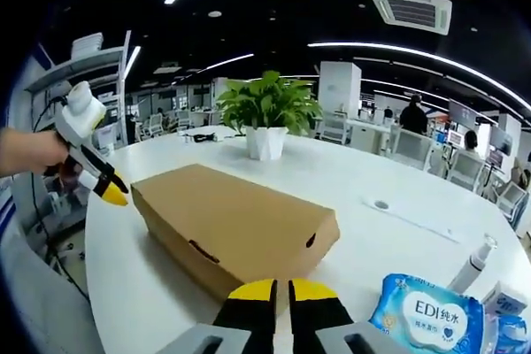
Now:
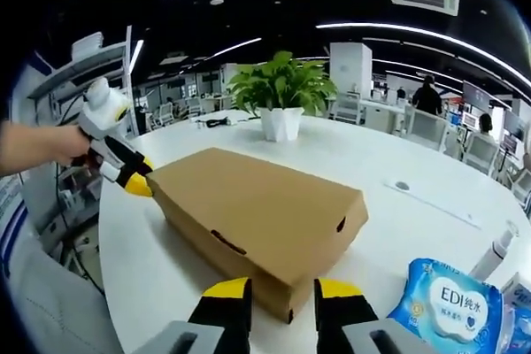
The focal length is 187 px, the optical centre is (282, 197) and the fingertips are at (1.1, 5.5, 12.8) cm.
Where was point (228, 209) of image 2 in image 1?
[206, 223]
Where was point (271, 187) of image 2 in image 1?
[247, 205]
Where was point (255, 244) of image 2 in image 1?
[229, 255]
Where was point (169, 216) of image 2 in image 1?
[150, 226]
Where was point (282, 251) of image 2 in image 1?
[251, 263]
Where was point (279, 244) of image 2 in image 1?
[249, 257]
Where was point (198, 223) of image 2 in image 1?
[177, 233]
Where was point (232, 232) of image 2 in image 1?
[209, 243]
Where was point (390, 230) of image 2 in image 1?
[365, 247]
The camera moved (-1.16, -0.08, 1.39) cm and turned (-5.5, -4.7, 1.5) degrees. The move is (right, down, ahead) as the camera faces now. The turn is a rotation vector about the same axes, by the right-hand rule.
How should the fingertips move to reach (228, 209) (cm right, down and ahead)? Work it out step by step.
Same point in image 1: (206, 223)
Lens distortion: small
Corrected for the turn = (206, 223) rotated by (5.5, 4.7, -1.5) degrees = (224, 206)
Shift in x = 224 - 228 = -4 px, too small to triangulate
Depth by eye ≈ 18.0 cm
Right of the camera ≈ -5.4 cm
Down from the camera ≈ 1.1 cm
Offset = (right, down, depth) - fingertips = (-5.4, 1.1, 18.0) - (1.1, 5.5, 12.8) = (-6.5, -4.4, 5.2) cm
Between the fingers? no
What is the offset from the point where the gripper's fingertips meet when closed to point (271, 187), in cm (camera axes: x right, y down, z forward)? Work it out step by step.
Same point in image 1: (247, 205)
Lens distortion: small
Corrected for the turn = (247, 205) rotated by (5.5, 4.7, -1.5) degrees = (263, 188)
Shift in x = 263 - 271 = -8 px, too small to triangulate
Depth by eye ≈ 21.4 cm
Right of the camera = (x - centre x) · depth / focal length = (271 - 282) · 21.4 / 187 = -1.3 cm
Down from the camera = (y - centre y) · depth / focal length = (187 - 197) · 21.4 / 187 = -1.1 cm
Offset = (right, down, depth) - fingertips = (-1.3, -1.1, 21.4) - (1.1, 5.5, 12.8) = (-2.4, -6.6, 8.6) cm
Between the fingers? no
